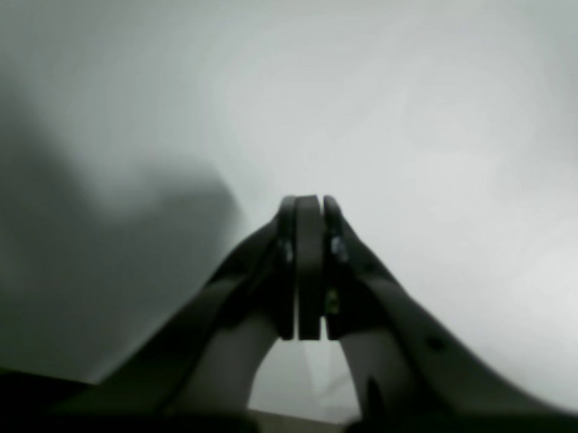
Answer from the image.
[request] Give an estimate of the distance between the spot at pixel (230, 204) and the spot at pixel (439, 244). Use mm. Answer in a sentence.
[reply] The straight-line distance between the spot at pixel (230, 204) and the spot at pixel (439, 244) is 114 mm.
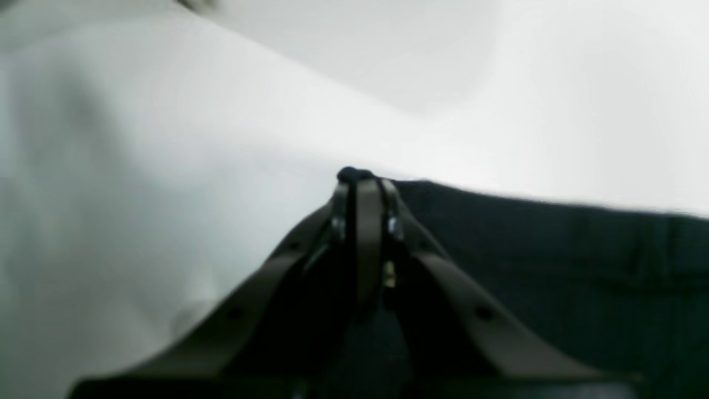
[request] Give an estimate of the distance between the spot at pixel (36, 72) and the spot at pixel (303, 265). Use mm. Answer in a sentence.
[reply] The straight-line distance between the spot at pixel (36, 72) and the spot at pixel (303, 265) is 268 mm.
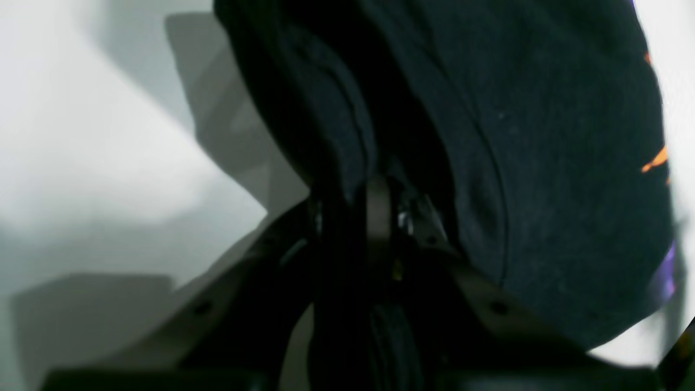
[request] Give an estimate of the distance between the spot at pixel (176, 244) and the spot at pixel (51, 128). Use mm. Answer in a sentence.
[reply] The straight-line distance between the spot at pixel (176, 244) and the spot at pixel (51, 128) is 51 mm.
